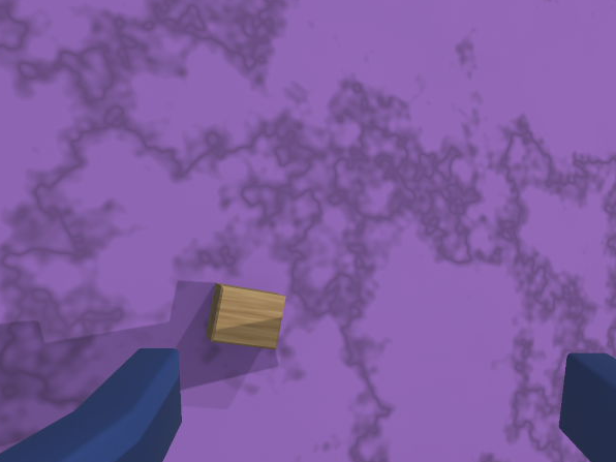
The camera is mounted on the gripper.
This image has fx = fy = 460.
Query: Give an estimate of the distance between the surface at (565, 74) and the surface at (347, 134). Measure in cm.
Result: Approx. 10.6 centimetres
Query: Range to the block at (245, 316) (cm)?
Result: Approx. 13.3 centimetres
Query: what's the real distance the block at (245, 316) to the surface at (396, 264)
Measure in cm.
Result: Approx. 6.1 centimetres
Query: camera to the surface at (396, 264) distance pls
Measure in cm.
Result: Approx. 16.5 centimetres
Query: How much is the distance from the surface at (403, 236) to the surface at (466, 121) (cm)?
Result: Approx. 5.3 centimetres
